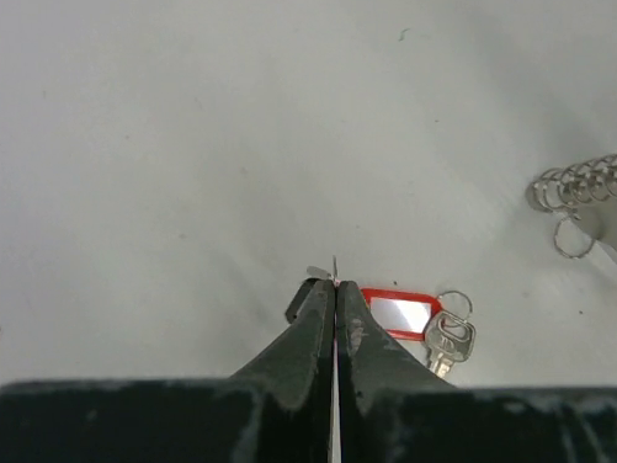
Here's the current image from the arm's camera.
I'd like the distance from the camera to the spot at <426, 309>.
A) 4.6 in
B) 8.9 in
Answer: B) 8.9 in
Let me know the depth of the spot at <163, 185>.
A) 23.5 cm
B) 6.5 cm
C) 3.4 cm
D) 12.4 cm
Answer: A) 23.5 cm
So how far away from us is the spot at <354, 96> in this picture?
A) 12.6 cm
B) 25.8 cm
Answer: B) 25.8 cm
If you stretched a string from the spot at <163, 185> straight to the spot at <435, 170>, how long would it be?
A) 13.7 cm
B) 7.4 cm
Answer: A) 13.7 cm
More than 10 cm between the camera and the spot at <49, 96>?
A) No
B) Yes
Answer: B) Yes
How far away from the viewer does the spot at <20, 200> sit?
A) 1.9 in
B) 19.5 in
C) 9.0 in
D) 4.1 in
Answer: C) 9.0 in
